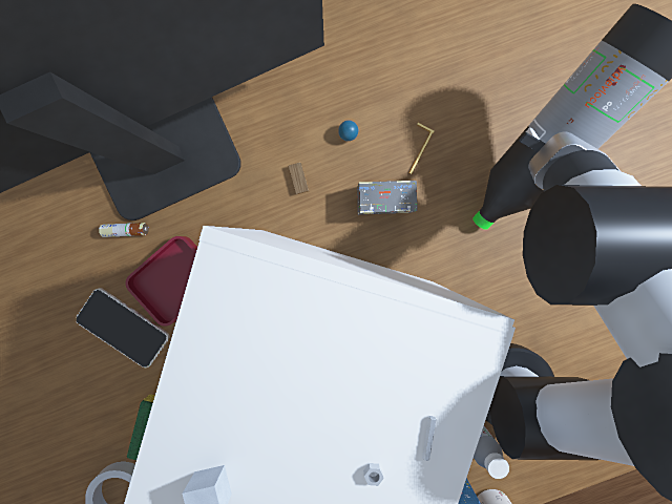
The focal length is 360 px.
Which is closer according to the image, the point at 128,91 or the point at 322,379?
the point at 322,379

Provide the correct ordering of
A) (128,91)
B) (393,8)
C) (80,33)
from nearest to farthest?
(80,33), (128,91), (393,8)

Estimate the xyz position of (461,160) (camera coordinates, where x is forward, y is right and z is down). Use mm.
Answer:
(608, 210, -154)

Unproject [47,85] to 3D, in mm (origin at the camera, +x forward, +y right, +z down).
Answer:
(324, -257, -148)

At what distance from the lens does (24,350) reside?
0.62 metres

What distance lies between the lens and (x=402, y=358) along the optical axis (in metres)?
0.34

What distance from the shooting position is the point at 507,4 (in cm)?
59.7

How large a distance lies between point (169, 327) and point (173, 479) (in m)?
0.31

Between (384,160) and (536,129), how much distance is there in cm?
22.3

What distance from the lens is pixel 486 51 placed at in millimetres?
600

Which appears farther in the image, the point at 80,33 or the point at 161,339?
the point at 161,339

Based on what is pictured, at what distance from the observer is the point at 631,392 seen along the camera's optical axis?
0.29 metres

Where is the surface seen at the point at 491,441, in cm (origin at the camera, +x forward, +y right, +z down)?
(54.7, 23.5, 28.6)

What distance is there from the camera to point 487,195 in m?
0.56

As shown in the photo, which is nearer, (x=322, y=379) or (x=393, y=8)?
(x=322, y=379)

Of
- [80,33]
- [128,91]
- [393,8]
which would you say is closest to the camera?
[80,33]

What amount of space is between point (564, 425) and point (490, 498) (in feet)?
0.98

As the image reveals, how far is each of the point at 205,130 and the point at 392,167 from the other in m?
0.31

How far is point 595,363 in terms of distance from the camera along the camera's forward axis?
625 millimetres

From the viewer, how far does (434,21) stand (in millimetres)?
597

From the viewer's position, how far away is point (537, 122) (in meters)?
0.48

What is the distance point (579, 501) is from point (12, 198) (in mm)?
1206

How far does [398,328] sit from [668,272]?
0.21 metres
